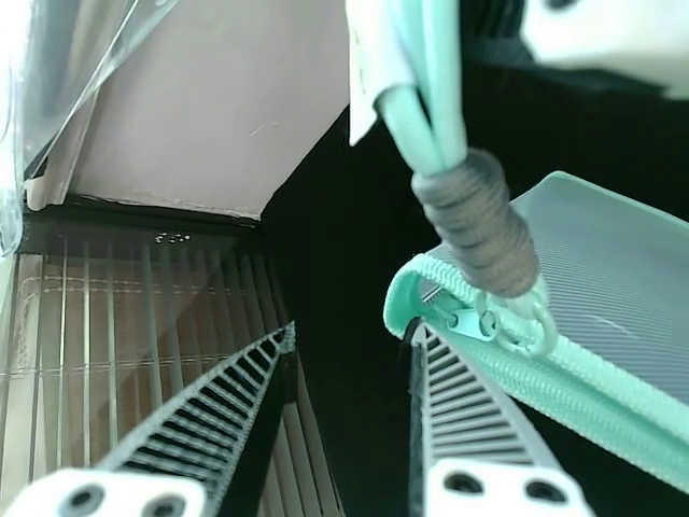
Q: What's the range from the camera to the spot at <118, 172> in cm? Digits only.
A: 51.6
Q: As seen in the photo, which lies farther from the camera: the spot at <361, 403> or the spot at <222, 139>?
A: spot at <222, 139>
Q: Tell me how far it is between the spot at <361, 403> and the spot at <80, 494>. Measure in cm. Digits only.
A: 41.3
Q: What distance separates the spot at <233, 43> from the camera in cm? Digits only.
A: 45.3
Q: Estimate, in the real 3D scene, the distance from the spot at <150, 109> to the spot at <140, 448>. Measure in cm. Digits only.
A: 45.1
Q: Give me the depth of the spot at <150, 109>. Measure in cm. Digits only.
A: 47.5
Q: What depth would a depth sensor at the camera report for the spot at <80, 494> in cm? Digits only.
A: 7.2
